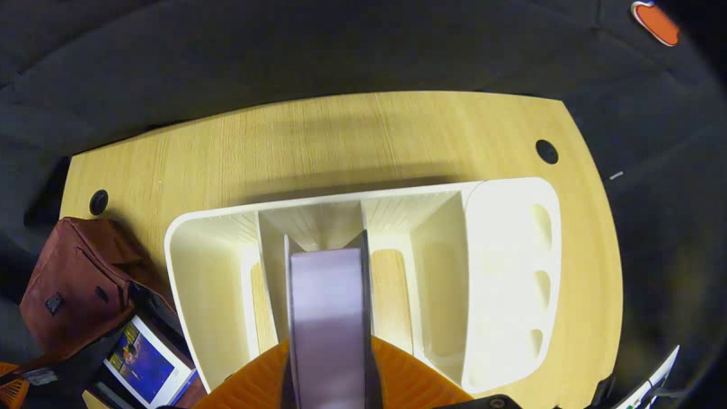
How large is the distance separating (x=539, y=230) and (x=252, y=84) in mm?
407

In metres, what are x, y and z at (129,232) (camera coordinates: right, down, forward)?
(-0.394, 0.048, 0.371)

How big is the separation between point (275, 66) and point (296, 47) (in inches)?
2.17

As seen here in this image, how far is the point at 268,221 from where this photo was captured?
0.235 m

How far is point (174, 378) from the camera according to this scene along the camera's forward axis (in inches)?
9.62

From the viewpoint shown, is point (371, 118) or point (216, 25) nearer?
point (216, 25)

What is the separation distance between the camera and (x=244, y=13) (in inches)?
7.54

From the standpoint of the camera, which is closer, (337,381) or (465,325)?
(337,381)

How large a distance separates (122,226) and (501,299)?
22.36 inches

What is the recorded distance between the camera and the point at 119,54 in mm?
179

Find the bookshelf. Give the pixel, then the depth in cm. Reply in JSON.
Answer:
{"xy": [506, 269], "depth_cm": 24.0}

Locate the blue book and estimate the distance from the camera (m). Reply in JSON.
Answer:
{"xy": [147, 364], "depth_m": 0.247}

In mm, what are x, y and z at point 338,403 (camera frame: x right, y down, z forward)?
(-7, 102, 102)

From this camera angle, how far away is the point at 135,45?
0.178m

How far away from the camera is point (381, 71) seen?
14.29 inches

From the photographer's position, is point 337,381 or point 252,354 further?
point 252,354

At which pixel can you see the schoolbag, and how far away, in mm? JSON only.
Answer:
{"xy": [79, 296], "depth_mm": 229}

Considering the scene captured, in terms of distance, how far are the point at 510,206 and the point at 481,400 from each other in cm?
21.0

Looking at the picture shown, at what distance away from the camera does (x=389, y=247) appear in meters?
0.389

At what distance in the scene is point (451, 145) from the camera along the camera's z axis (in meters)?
0.448
